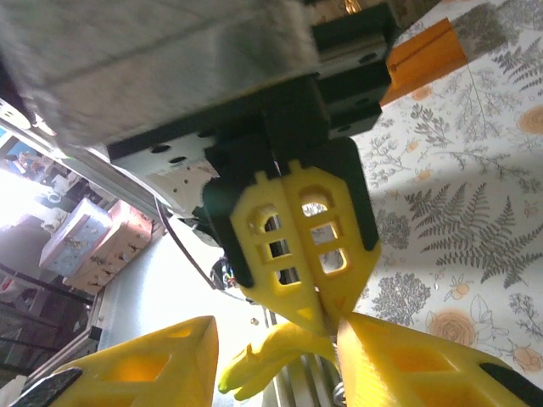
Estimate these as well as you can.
**Question:** What's the end-to-end length of the blue painted box at (70, 246)?
**Answer:** 7.0 inches

